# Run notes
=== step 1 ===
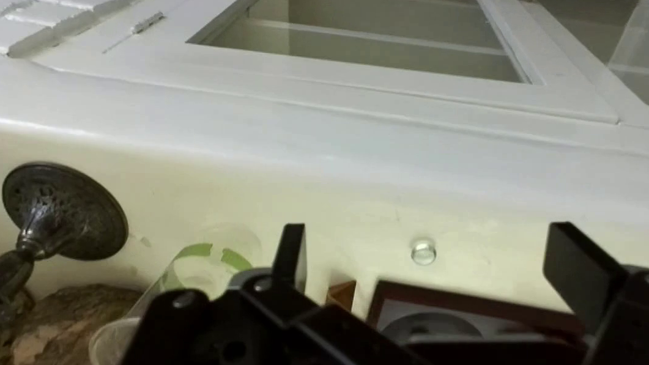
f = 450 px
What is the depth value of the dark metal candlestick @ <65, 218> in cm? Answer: 32.9
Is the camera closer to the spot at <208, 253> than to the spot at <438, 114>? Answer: yep
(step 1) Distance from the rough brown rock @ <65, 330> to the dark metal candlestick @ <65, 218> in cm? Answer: 8.8
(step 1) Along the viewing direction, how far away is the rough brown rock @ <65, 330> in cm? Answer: 34.6
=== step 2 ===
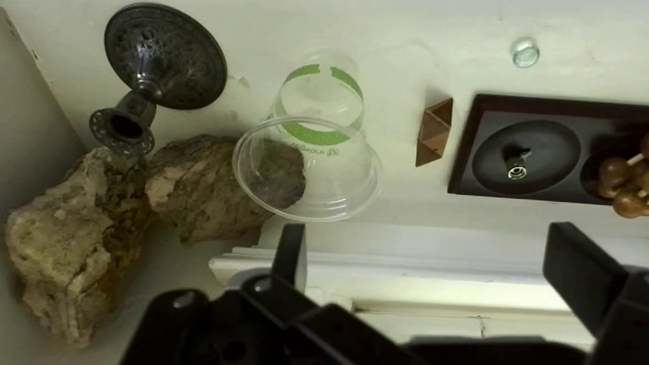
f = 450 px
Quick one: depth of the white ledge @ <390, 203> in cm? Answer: 45.5
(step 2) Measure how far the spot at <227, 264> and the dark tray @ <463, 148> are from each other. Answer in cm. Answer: 24.3
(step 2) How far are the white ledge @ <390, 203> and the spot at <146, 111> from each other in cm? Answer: 24.8
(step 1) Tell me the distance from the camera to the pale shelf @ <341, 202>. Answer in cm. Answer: 31.0
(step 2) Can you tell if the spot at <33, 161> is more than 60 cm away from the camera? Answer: nope
